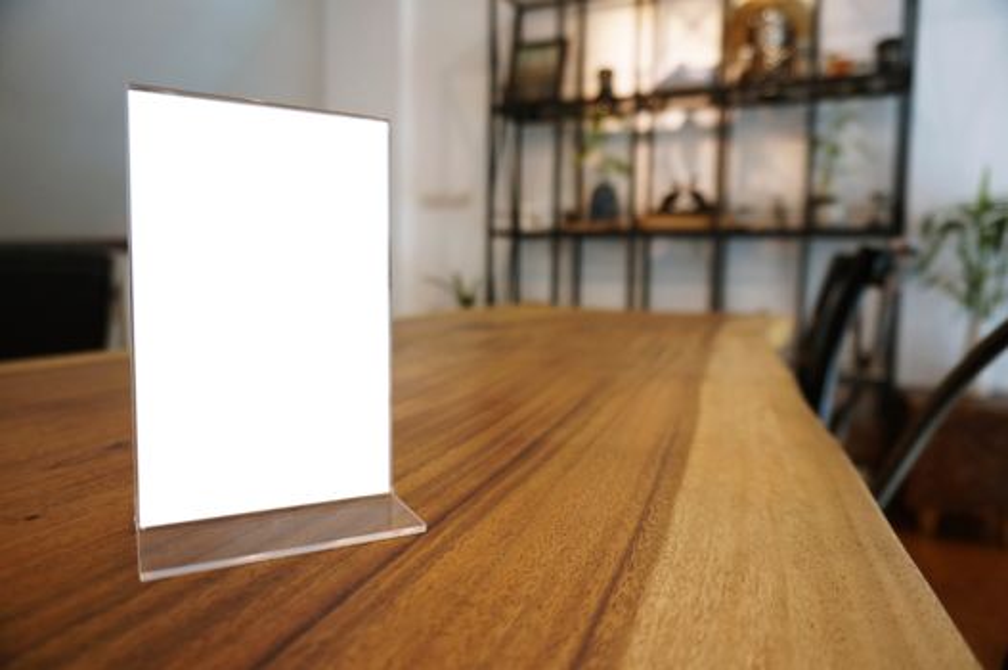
[request] What depth does the camera see the acrylic menu stand at? In centimeters, please. No need to be exact.
[reply] about 45 centimetres
[request] Quick one: depth of the clear acrylic holder? In centimeters, please. No need to be exact.
[reply] about 44 centimetres
[request] what depth is the spot at x=157, y=131 at
In centimeters, please. No need to be exact.
[reply] about 43 centimetres
[request] What depth does the camera see the spot at x=308, y=362 at? In centimeters, please. No need to be exact.
[reply] about 45 centimetres
[request] Estimate the distance between the camera and the spot at x=255, y=303. In centimeters, please. No need to be exact.
[reply] about 45 centimetres
